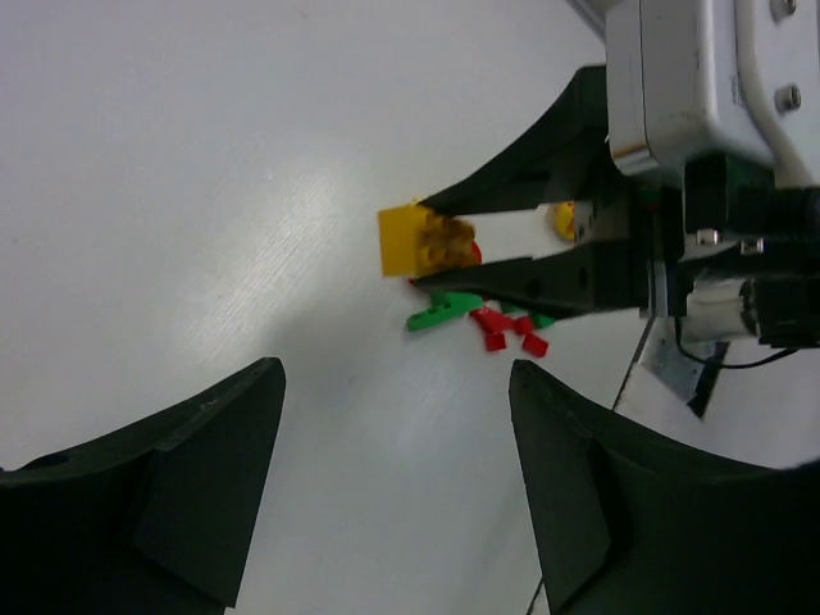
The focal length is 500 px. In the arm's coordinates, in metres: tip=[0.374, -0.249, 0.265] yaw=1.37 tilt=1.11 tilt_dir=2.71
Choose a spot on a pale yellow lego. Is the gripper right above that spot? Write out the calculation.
Pale yellow lego: at (423, 242)
Going straight down, the gripper lands at: (265, 391)
Error right in the image ~ 0.038 m
Error up in the image ~ 0.062 m
Image right, in the arm's axes = (cos(yaw), sin(yaw)) = (cos(1.37), sin(1.37)) = (0.199, 0.980)
Image up, in the arm's axes = (-sin(yaw), cos(yaw)) = (-0.980, 0.199)
Move = error right * image right + error up * image up = 0.038 * (0.199, 0.980) + 0.062 * (-0.980, 0.199) = (-0.053, 0.050) m
Goal = tip + move = (0.374, -0.249) + (-0.053, 0.050) = (0.321, -0.199) m
Distance to move = sqrt((-0.053)**2 + 0.050**2) = 0.073 m
Lined up (within 0.02 m)? 0.073 >= 0.02, so no
